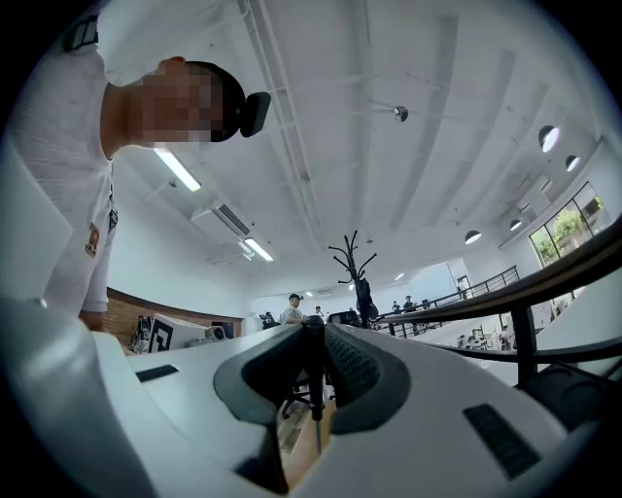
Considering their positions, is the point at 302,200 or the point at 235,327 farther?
the point at 235,327

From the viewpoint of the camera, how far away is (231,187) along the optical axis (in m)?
2.783

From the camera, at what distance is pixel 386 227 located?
16.164ft

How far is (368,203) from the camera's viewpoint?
12.824 ft

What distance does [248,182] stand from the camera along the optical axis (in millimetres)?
2789

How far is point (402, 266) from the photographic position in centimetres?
496.1

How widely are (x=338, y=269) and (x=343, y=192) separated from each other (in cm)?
272.3

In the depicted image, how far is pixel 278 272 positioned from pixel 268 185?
3.338 metres

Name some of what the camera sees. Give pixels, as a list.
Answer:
- screwdriver [314,365]

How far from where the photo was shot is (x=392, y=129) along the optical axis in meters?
2.153

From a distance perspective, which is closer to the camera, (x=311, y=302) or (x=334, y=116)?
(x=334, y=116)

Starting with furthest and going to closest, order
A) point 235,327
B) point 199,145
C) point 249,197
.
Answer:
point 235,327, point 249,197, point 199,145

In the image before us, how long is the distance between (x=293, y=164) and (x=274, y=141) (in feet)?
1.759

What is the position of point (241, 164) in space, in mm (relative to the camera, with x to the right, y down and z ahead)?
(-1362, -1692, 2442)

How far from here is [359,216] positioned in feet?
14.186

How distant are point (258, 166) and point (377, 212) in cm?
354.6

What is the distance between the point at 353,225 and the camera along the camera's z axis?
4.650 m

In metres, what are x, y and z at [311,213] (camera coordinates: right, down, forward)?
(-0.018, -0.998, 3.688)
